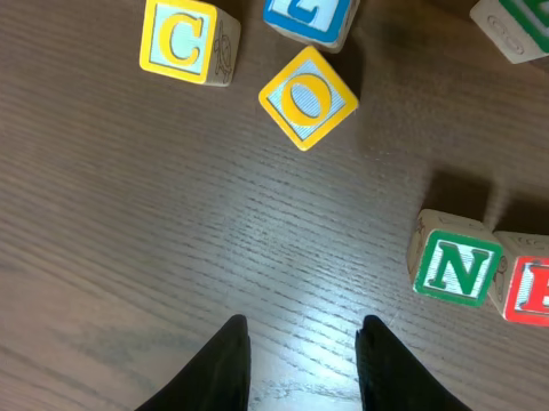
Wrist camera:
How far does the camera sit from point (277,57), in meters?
0.171 meters
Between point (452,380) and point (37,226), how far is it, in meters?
0.253 meters
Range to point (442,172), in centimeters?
16.7 centimeters
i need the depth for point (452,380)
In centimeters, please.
19.4 centimeters
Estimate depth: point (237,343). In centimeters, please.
8.0 centimeters
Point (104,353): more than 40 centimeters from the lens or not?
no
